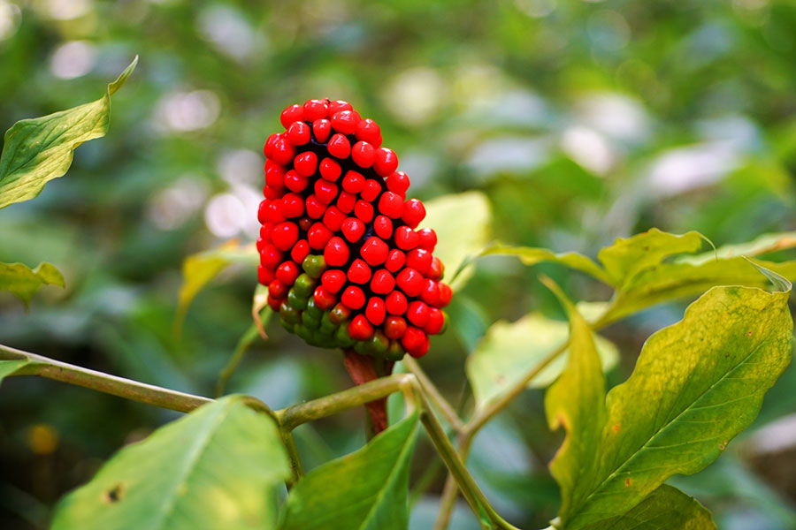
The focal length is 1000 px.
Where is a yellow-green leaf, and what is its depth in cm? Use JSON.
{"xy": [522, 356], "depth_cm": 39.7}
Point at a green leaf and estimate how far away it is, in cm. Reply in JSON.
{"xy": [577, 409], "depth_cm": 24.0}
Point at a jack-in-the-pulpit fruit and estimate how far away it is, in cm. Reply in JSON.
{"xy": [346, 238], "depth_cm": 27.0}
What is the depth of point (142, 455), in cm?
21.9
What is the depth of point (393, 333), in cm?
26.9
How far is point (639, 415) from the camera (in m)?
0.255
